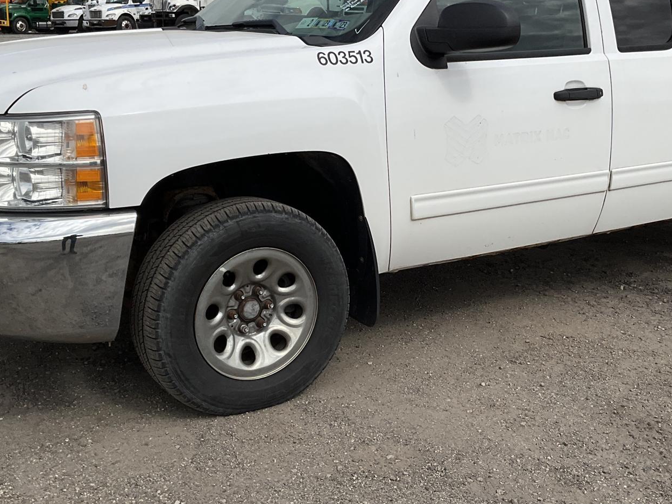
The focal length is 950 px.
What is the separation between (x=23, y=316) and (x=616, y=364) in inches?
97.2

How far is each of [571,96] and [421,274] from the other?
1689 millimetres

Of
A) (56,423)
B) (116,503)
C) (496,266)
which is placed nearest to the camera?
(116,503)

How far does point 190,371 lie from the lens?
349 cm

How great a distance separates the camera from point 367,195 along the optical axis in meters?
3.75

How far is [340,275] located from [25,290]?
116 centimetres

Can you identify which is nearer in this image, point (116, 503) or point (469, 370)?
point (116, 503)

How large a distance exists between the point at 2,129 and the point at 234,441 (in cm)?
135

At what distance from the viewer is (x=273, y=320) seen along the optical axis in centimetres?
368

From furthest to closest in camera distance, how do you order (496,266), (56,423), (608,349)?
1. (496,266)
2. (608,349)
3. (56,423)

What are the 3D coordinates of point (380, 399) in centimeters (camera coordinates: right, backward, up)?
(18, -384, -60)

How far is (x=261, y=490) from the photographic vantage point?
3.15m

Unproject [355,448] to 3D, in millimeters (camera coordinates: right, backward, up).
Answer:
(73, -3430, -705)

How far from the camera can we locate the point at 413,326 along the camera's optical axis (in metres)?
4.68

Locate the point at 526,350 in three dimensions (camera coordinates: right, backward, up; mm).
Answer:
(876, -4327, -455)

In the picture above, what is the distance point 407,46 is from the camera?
3747 millimetres

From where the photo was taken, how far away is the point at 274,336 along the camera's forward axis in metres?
3.72

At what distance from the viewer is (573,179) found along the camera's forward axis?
4.28 m

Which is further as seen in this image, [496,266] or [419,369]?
[496,266]

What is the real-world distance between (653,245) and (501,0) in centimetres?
273

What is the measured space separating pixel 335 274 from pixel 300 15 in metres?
1.17

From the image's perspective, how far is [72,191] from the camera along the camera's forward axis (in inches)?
126

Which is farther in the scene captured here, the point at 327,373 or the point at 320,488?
the point at 327,373
